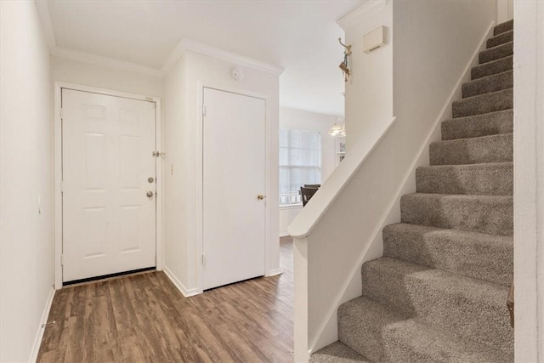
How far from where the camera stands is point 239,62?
3004 millimetres

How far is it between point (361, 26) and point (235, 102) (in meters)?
1.42

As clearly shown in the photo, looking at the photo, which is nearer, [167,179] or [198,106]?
[198,106]

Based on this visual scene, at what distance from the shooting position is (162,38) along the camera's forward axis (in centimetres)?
262

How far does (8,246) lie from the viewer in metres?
1.22

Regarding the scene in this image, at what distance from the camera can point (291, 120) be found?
5.61 m

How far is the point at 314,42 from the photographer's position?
2.74 meters

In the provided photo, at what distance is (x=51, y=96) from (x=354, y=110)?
303cm

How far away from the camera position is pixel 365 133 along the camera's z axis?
81.4 inches

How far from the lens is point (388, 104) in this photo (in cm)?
197

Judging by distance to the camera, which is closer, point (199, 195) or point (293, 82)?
point (199, 195)

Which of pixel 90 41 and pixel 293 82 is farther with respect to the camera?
pixel 293 82

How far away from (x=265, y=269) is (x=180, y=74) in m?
2.34

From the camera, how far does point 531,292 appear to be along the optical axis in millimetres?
563

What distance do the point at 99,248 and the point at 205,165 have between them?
1582mm

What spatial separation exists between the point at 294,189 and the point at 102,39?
3992 mm

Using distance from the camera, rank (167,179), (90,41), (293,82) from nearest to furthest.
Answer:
(90,41)
(167,179)
(293,82)

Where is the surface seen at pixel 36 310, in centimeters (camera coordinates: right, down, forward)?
(-165, 91, 193)

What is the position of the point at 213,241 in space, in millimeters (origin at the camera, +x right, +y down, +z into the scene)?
(-605, 618, 2859)

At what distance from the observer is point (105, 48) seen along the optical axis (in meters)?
2.80

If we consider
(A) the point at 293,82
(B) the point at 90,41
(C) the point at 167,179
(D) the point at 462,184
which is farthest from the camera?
(A) the point at 293,82

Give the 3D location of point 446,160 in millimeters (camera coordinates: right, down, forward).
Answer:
(1309, -159, 2062)

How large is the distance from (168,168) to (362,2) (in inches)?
101
